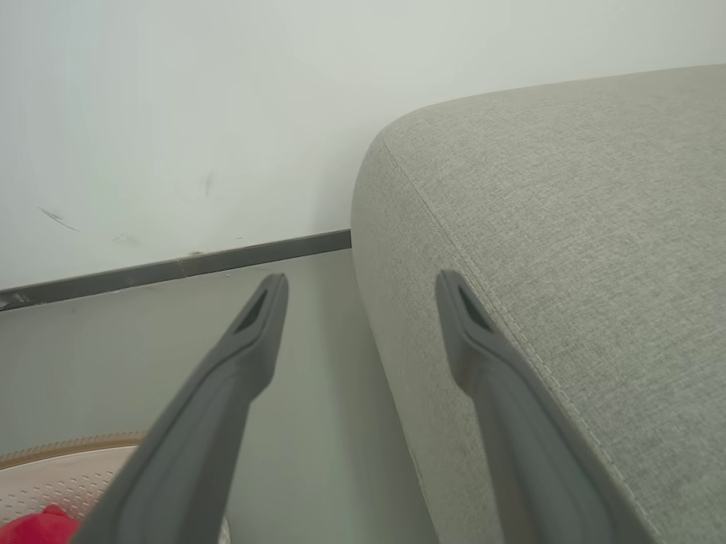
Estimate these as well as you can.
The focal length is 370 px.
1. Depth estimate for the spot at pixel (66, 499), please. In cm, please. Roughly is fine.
36 centimeters from the camera.
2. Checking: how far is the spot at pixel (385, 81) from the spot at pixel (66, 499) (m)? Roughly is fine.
Roughly 0.69 meters in a straight line.
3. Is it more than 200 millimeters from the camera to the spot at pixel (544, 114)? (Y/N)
Y.
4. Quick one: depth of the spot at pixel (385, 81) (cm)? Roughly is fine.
Looks like 60 centimeters.
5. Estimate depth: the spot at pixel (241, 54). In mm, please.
Roughly 535 millimeters.
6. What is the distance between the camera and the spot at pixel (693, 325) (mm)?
About 168 millimeters from the camera.
